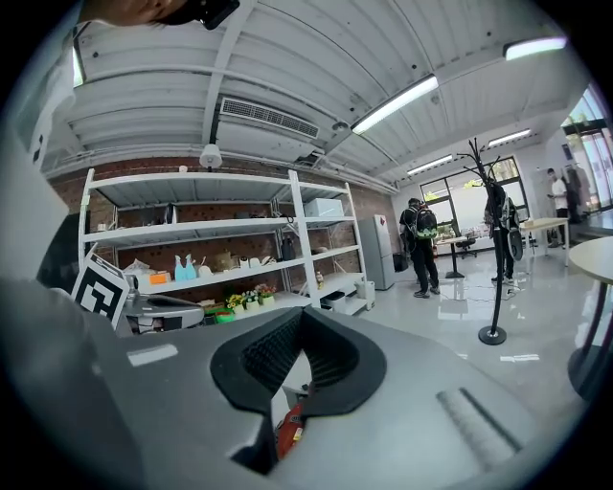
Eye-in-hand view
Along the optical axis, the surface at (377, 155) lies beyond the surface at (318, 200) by 1.06 metres.
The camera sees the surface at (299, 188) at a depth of 1.47 metres.
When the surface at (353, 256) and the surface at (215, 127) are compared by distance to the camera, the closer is the surface at (215, 127).
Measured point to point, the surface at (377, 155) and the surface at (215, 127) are 3.05 metres apart.
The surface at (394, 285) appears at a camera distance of 2.58 metres.
